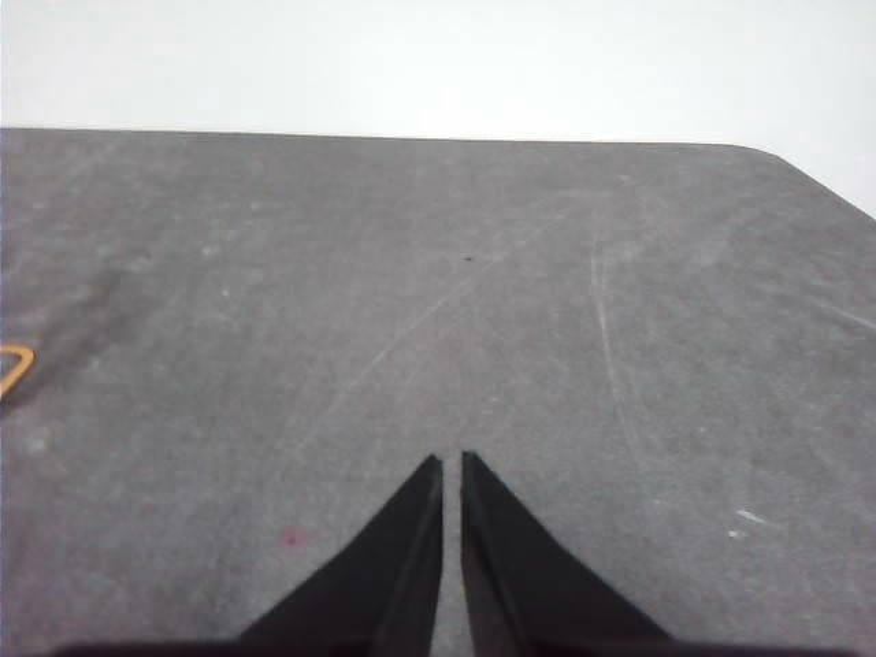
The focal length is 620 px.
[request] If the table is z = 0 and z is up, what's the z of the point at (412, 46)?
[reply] 9.6 cm
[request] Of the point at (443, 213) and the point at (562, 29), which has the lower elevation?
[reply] the point at (443, 213)
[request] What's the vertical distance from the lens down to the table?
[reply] 21.0 cm
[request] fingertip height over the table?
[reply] 11.7 cm
